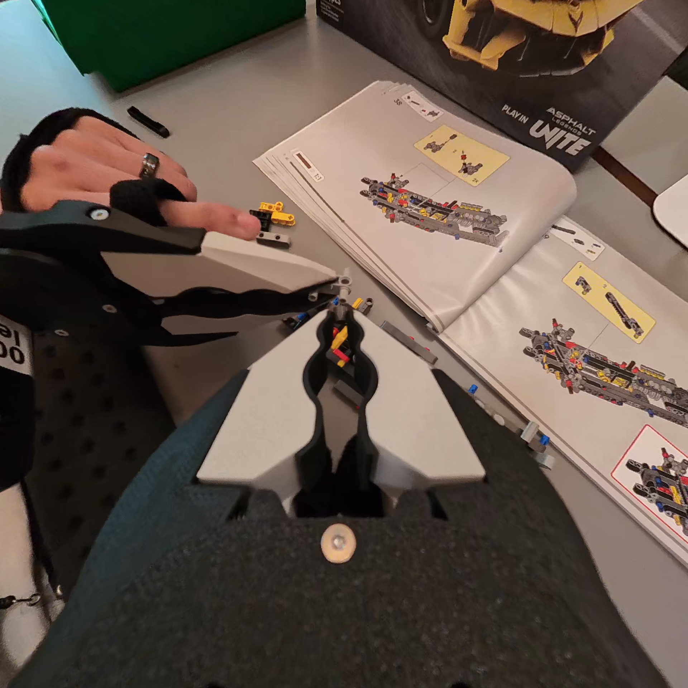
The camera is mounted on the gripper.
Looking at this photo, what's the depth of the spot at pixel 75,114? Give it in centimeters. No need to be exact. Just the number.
15

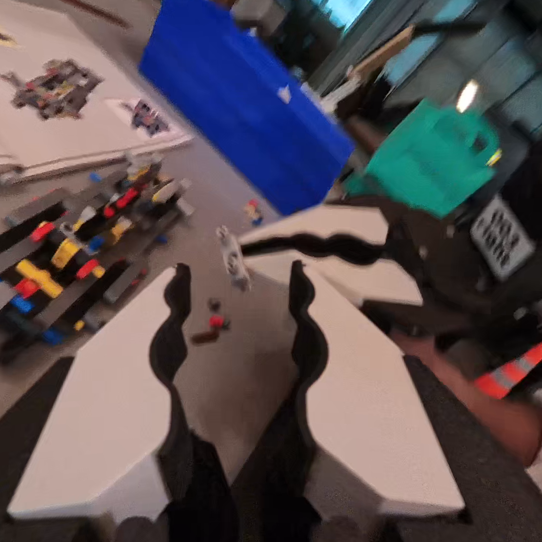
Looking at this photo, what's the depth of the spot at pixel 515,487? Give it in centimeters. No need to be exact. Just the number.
7

